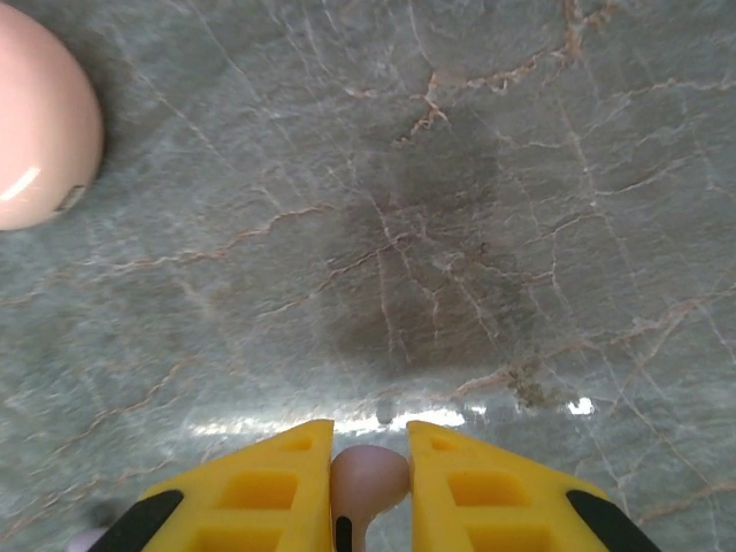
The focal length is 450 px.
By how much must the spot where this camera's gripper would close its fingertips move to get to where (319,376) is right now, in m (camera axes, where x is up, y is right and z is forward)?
(0.008, -0.014, 0.024)

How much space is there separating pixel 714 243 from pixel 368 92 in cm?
8.4

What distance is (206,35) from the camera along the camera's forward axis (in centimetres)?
10.1

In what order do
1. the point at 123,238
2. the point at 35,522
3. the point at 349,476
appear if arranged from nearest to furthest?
the point at 349,476 → the point at 123,238 → the point at 35,522

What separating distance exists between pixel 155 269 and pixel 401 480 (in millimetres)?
79

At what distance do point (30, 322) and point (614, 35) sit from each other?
16.1 cm

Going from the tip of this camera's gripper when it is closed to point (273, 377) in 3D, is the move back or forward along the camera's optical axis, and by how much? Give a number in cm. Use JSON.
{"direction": "forward", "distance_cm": 2.5}

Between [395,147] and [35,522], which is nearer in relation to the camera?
[395,147]

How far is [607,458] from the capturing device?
113 mm

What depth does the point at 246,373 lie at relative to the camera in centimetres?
11.9

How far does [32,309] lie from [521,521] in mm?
132

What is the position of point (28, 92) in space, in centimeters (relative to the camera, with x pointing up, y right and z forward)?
(3.6, -6.9, 8.9)

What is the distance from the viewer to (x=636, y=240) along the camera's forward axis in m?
0.100

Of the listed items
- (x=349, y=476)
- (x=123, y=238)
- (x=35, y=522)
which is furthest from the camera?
(x=35, y=522)

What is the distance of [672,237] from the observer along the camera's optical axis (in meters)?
0.099

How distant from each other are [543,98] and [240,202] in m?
0.073

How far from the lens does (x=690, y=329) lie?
0.103 metres

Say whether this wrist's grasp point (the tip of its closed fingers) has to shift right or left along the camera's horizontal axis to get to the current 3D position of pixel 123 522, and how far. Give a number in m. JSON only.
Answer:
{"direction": "left", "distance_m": 0.032}

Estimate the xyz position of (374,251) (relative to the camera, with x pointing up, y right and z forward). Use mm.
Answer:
(5, 0, 108)

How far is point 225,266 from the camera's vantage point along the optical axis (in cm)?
11.3

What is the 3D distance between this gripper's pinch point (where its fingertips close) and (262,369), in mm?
40

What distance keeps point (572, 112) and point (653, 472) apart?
0.298ft

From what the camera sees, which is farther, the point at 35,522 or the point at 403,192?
the point at 35,522

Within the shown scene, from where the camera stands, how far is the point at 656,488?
0.113 meters

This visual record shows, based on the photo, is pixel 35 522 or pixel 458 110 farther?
pixel 35 522

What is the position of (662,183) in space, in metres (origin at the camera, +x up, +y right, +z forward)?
(0.019, 0.063, 0.097)

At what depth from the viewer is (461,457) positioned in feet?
0.240
